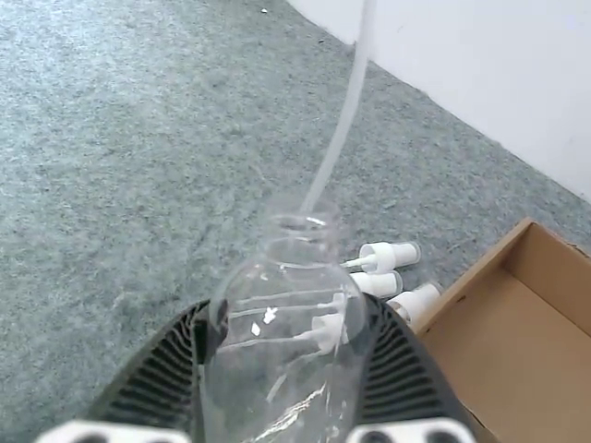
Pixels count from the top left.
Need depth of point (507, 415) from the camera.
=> Around 25.8 centimetres.
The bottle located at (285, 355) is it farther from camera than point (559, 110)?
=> No.
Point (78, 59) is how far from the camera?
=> Around 37.3 centimetres.
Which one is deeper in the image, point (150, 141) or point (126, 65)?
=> Point (126, 65).
